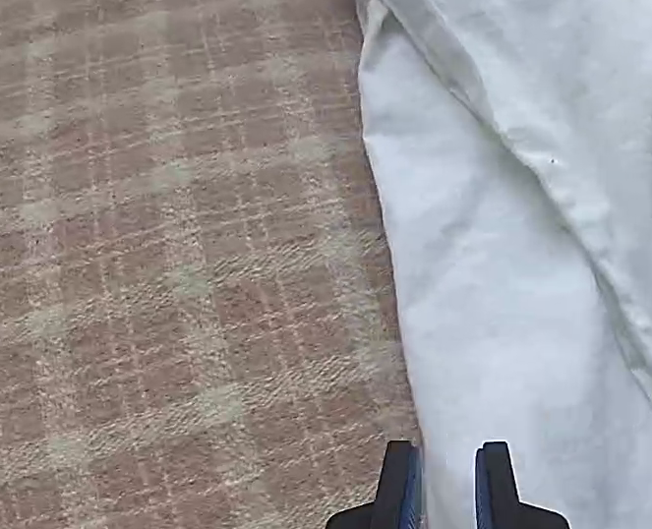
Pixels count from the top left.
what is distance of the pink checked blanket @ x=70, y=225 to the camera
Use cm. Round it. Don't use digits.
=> Nineteen centimetres
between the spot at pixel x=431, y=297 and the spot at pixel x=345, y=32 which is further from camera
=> The spot at pixel x=345, y=32
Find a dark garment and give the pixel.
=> No dark garment in view
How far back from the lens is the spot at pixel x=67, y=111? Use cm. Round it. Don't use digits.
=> Twenty-one centimetres
